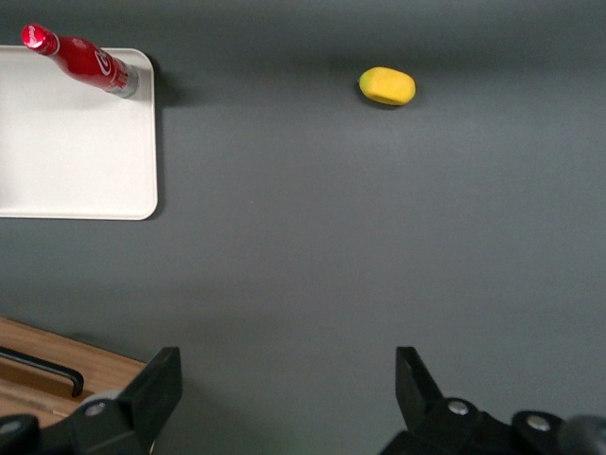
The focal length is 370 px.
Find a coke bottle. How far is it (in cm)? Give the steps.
Location: (87, 63)
Edge pixels: (22, 30), (137, 88)
Size in pixels = sqrt((137 - 22)^2 + (88 - 30)^2) = 129 px
Physical size ≈ 17.2 cm
Distance from the camera = focal length * physical size / size in pixels = 370 * 17.2 / 129 = 49.3 cm
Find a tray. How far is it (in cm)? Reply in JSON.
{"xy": [79, 142], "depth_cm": 58.7}
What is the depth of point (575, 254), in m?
0.620
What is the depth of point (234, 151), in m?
0.592
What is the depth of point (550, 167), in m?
0.599
